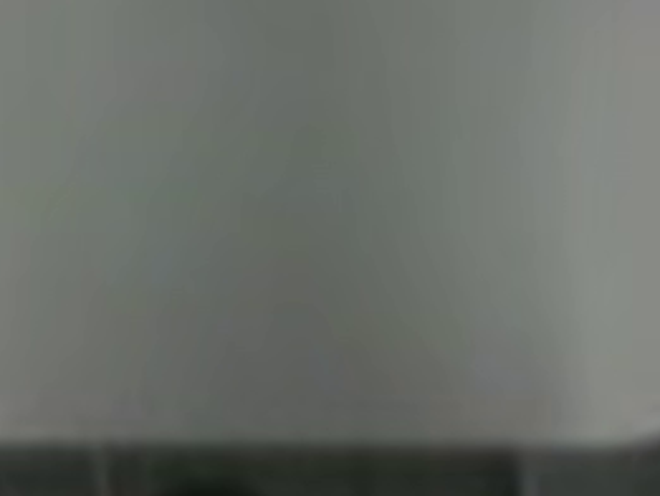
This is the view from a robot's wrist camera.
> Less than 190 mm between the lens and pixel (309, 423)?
No
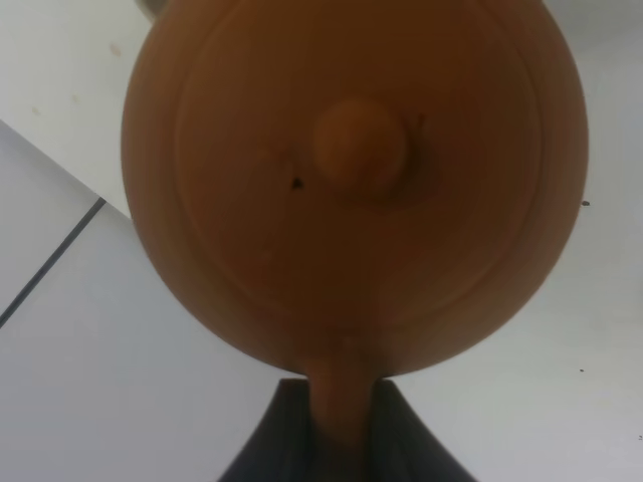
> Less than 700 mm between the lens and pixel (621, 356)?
Yes
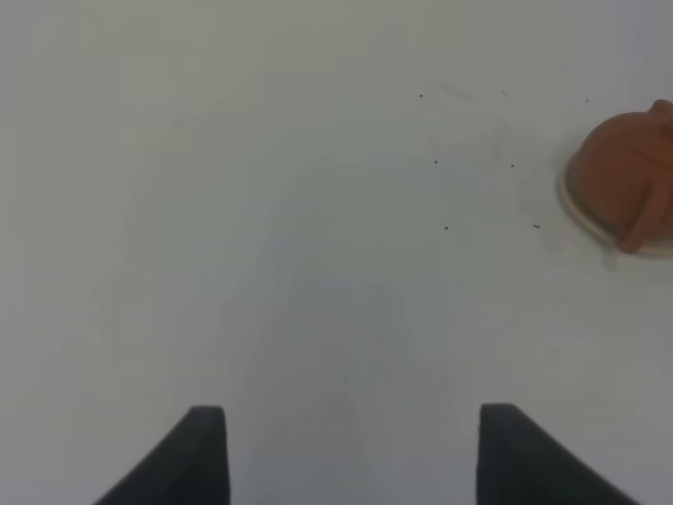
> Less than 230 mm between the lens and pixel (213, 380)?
No
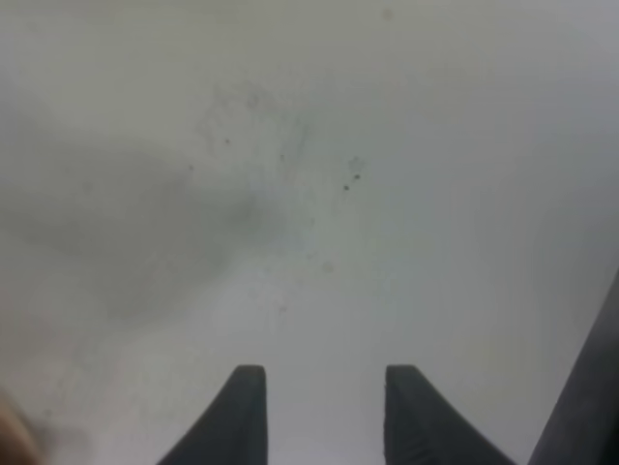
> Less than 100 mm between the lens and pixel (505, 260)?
No
